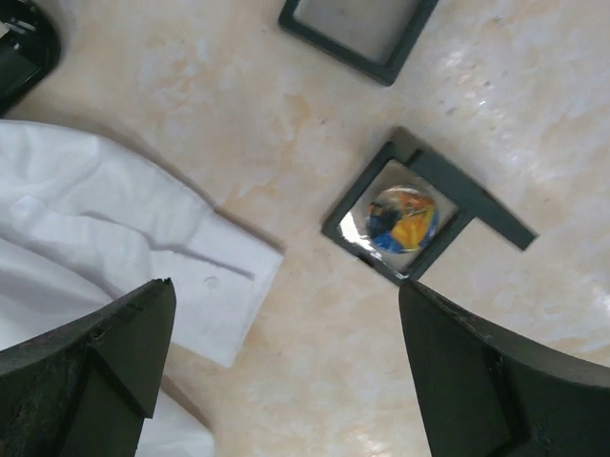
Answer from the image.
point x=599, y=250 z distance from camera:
26.0 centimeters
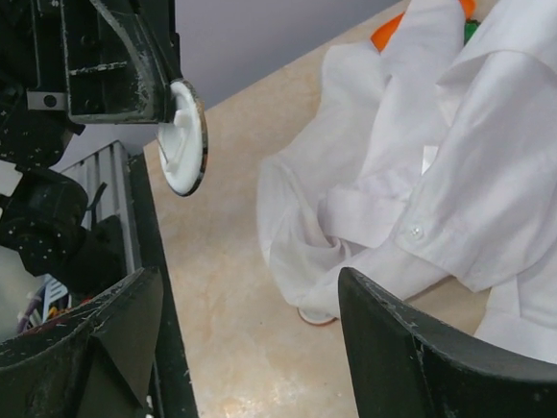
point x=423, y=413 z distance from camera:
7.5 centimeters
